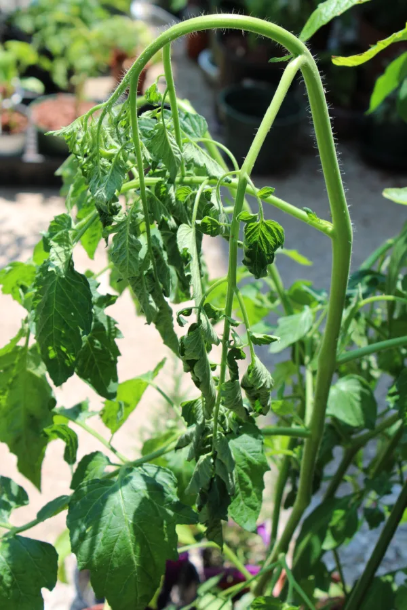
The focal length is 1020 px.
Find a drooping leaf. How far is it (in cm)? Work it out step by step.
Location: (62, 319)
Edge pixels: (60, 384), (71, 263)
Span in the image = sqrt((71 - 60)**2 + (384 - 263)**2) = 121 px
Actual span ~ 10.6 cm
Depth = focal length * actual span / span in the image = 1020 * 10.6 / 121 = 89.4 cm
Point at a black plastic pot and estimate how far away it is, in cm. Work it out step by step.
Location: (249, 121)
Edge pixels: (225, 89), (293, 157)
Span in the image = sqrt((293 - 225)**2 + (157 - 89)**2) = 96 px
Actual span ~ 29.3 cm
Depth = focal length * actual span / span in the image = 1020 * 29.3 / 96 = 311.3 cm
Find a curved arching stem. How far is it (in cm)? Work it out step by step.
Location: (335, 209)
Edge pixels: (237, 18), (262, 592)
Span in the image = sqrt((262 - 237)**2 + (592 - 18)**2) = 575 px
Actual span ~ 48.0 cm
Depth = focal length * actual span / span in the image = 1020 * 48.0 / 575 = 85.1 cm
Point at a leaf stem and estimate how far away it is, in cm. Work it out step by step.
Location: (172, 99)
Edge pixels: (165, 45), (183, 174)
Span in the image = sqrt((183 - 165)**2 + (174 - 45)**2) = 130 px
Actual span ~ 10.7 cm
Depth = focal length * actual span / span in the image = 1020 * 10.7 / 130 = 84.0 cm
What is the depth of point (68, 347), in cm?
89.4
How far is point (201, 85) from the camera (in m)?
3.811
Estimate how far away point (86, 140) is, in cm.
84.4
